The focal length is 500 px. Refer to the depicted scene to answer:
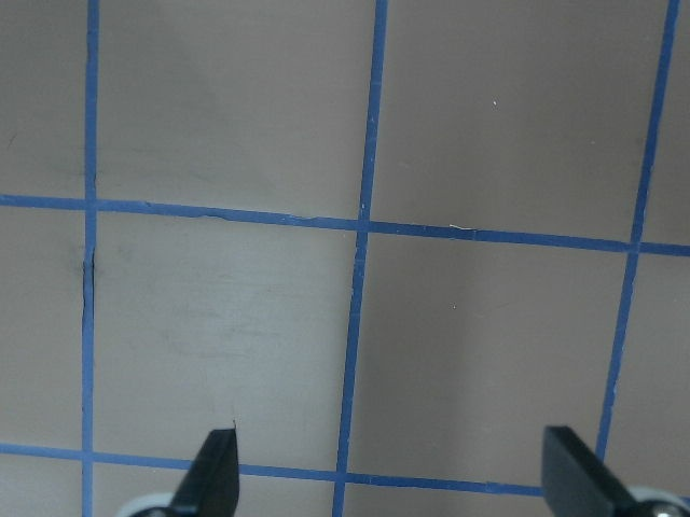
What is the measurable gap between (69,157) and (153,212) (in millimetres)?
86

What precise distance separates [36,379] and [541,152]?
1.645 ft

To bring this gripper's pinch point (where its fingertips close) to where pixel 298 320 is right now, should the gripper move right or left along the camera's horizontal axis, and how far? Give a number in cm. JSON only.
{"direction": "left", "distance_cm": 5.8}

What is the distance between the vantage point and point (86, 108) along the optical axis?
1.409 ft

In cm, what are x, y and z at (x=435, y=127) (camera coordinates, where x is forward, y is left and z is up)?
(42.9, -7.5, 11.4)

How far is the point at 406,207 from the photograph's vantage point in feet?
1.44

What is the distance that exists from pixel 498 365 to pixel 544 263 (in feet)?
0.33

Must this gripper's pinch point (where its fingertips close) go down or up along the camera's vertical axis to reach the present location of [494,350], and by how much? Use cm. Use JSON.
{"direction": "down", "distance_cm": 2.5}

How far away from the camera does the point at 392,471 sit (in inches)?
18.59

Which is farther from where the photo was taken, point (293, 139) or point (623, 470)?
point (623, 470)

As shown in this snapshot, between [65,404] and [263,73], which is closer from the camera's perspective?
[263,73]

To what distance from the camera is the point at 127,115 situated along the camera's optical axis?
1.411ft

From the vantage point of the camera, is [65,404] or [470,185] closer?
[470,185]

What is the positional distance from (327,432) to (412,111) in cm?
30.1

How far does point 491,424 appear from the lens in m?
0.47

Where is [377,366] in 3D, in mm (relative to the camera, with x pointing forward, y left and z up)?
(459, -27, -97)

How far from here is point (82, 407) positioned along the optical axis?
46.6 cm

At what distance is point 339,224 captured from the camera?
441 millimetres

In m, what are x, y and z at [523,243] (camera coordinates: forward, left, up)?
(0.442, -0.155, 0.015)

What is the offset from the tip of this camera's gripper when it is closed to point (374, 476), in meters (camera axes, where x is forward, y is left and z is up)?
(0.313, -0.013, -0.147)

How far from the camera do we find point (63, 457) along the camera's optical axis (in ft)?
1.55

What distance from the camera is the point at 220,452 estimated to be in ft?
0.43

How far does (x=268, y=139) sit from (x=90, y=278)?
8.05 inches

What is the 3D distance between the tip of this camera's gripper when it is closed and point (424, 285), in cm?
29.5

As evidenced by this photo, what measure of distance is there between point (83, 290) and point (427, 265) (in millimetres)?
310
